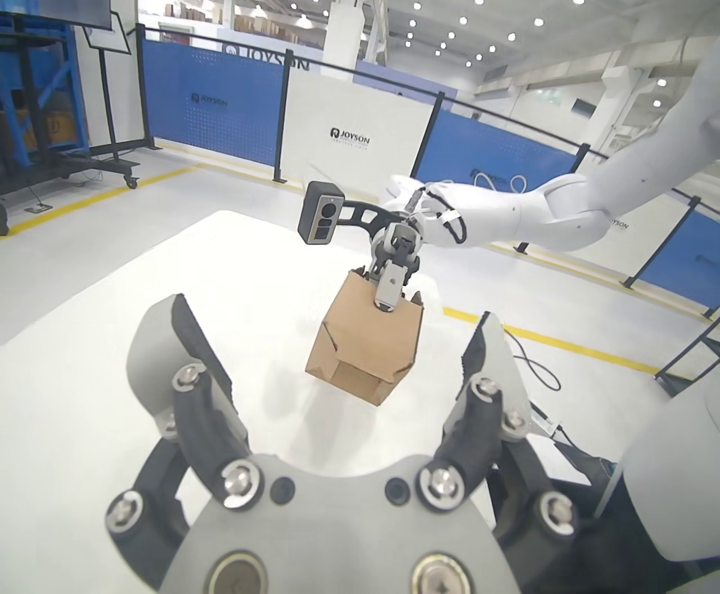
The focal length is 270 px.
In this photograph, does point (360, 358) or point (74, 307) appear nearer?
point (360, 358)

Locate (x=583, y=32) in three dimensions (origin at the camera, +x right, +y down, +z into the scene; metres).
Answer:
(3.829, -4.314, 3.705)

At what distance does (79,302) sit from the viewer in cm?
35.5

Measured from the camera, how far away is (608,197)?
375 millimetres

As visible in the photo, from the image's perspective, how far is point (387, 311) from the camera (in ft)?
0.82

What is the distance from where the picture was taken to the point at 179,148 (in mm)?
3006

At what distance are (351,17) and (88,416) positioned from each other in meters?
5.10

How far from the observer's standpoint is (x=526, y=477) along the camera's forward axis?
2.74 inches

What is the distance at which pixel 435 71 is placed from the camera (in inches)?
199.95

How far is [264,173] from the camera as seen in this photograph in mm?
3012

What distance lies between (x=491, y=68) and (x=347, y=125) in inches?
176.32

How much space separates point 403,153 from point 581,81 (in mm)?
4115

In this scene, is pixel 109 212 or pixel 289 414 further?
pixel 109 212

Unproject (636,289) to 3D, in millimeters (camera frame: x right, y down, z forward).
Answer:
(3513, -154, 2998)

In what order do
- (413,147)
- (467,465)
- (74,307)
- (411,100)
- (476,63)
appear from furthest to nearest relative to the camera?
(476,63)
(413,147)
(411,100)
(74,307)
(467,465)

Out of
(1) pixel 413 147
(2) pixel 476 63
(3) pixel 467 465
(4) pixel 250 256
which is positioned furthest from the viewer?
(2) pixel 476 63

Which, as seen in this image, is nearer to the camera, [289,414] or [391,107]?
[289,414]

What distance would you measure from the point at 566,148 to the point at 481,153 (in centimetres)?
106.1

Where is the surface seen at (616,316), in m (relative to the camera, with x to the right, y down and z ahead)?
(2.456, 0.133, 2.286)

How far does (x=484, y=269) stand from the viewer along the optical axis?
2.42 meters

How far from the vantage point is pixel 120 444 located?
24.7 centimetres

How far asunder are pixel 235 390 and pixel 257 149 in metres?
3.19

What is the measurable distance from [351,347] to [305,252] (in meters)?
0.45
